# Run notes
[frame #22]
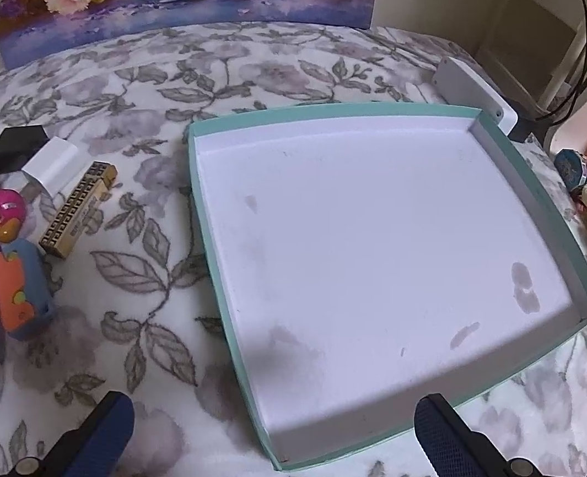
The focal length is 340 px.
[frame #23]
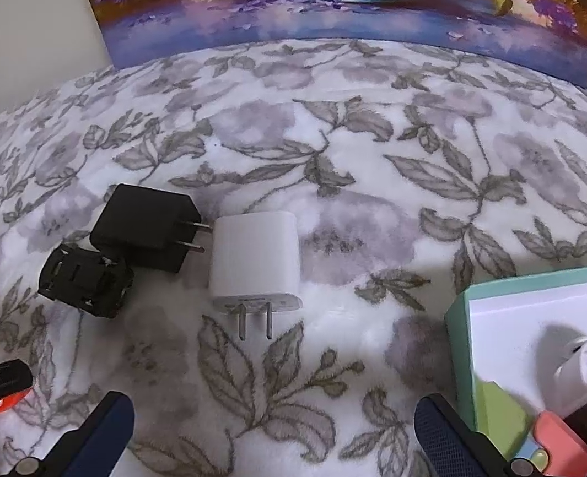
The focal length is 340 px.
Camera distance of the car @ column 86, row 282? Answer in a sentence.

Along the camera's viewing axis, the car @ column 86, row 282 is 15.4 cm out.

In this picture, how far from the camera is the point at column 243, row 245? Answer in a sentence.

The photo places the point at column 243, row 245 at a depth of 15.2 cm.

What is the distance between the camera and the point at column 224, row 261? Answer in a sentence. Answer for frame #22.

The point at column 224, row 261 appears at a camera distance of 20.5 cm.

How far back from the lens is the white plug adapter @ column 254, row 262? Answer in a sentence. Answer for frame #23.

The z-distance from the camera to the white plug adapter @ column 254, row 262 is 14.7 cm.

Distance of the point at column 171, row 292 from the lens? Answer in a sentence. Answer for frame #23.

Along the camera's viewing axis, the point at column 171, row 292 is 17.2 cm out.

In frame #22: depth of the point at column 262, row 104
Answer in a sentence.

Relative to the camera, the point at column 262, row 104 sits at a depth of 30.0 cm.

